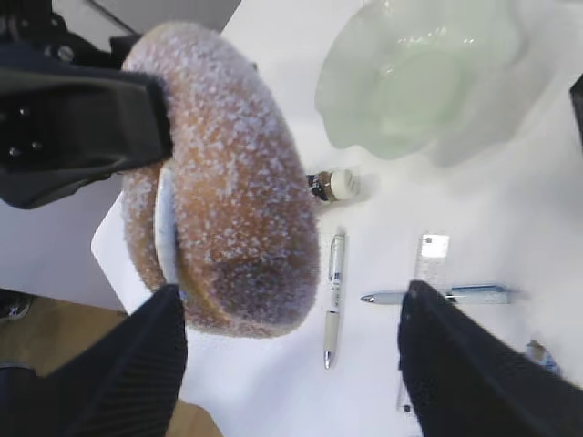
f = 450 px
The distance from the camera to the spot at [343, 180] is 0.491 meters.
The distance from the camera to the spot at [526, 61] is 0.445 meters.
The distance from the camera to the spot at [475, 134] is 0.452 meters.
